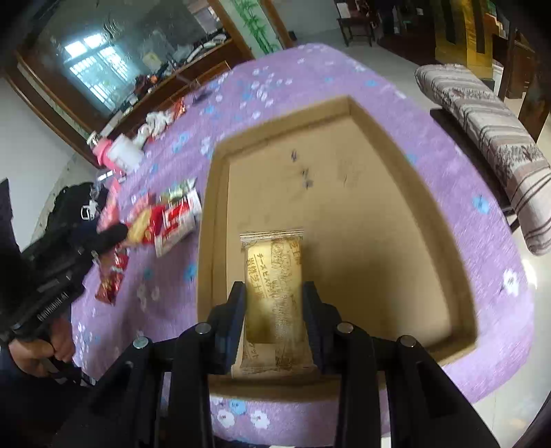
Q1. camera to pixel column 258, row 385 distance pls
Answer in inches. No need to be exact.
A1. I'd estimate 6 in.

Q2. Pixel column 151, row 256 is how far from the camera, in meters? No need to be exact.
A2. 0.29 m, roughly.

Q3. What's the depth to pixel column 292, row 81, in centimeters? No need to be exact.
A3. Depth: 38 cm.

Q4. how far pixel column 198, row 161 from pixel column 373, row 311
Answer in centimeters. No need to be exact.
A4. Around 36 cm, point to point.

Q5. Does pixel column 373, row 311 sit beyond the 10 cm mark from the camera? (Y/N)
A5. Y

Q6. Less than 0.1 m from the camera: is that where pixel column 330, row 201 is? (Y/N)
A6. N

